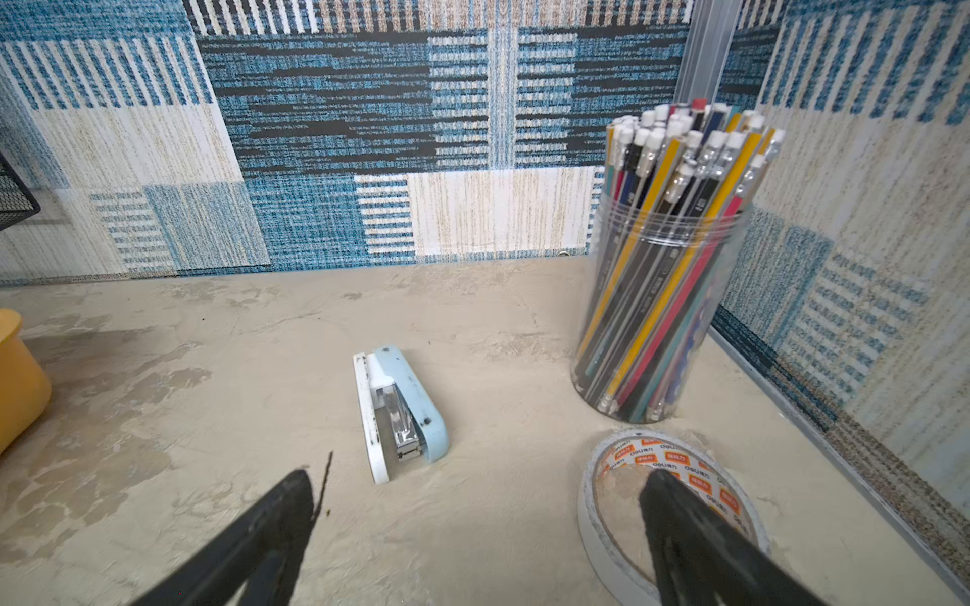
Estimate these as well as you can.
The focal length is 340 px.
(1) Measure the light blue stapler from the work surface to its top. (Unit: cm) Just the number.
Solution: 3.0
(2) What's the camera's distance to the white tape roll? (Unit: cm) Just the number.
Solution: 20.8
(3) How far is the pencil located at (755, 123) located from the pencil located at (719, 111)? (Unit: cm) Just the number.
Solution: 1.7
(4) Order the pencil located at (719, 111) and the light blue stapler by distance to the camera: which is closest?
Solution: pencil
